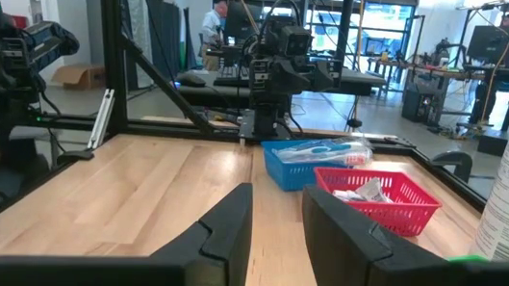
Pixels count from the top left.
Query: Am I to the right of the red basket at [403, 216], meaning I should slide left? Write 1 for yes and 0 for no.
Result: 0
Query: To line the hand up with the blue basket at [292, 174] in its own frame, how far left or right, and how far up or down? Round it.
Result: Right: 5 centimetres; down: 18 centimetres.
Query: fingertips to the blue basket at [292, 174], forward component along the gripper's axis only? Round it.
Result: 38 centimetres.
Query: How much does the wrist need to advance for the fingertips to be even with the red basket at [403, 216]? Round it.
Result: 26 centimetres.
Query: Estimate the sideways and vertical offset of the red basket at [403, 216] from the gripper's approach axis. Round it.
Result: Right: 19 centimetres; down: 18 centimetres.
